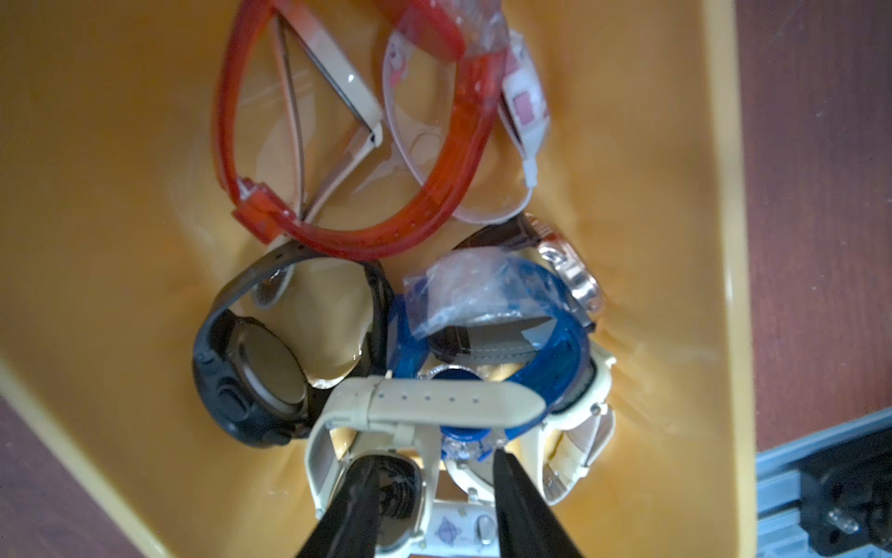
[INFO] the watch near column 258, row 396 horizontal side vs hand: left
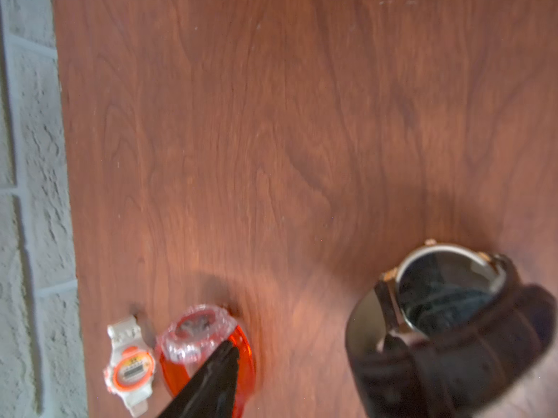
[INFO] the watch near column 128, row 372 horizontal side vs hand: left
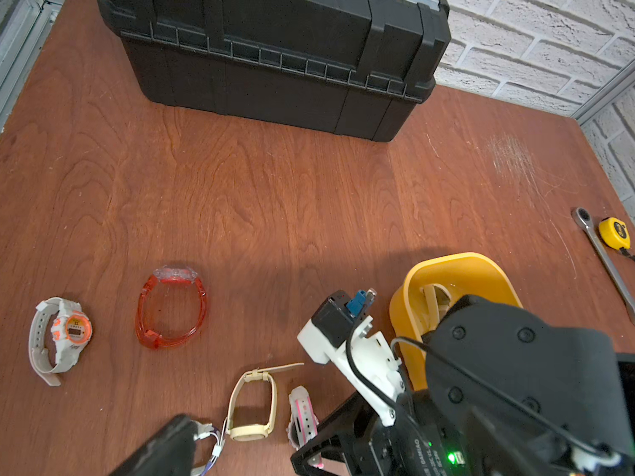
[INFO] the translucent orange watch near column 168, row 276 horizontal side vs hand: left
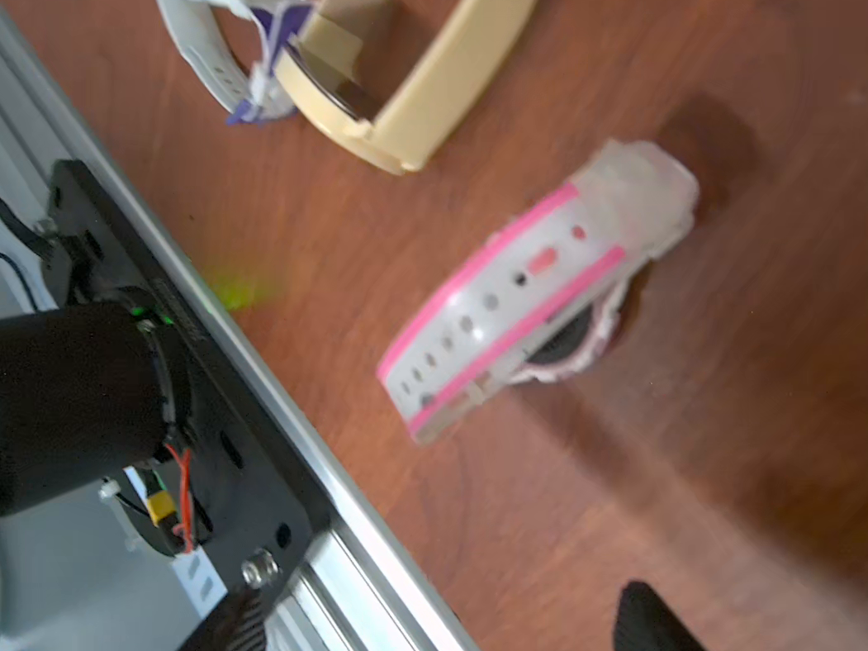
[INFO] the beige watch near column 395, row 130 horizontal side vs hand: left
